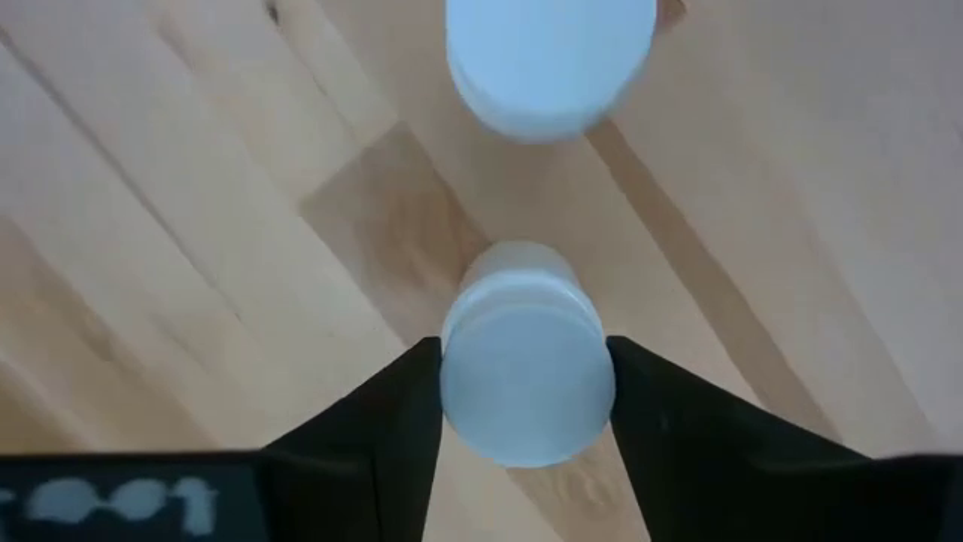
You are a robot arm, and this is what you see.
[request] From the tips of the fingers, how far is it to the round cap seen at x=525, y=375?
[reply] The round cap seen at x=525, y=375 is 1.4 cm away.
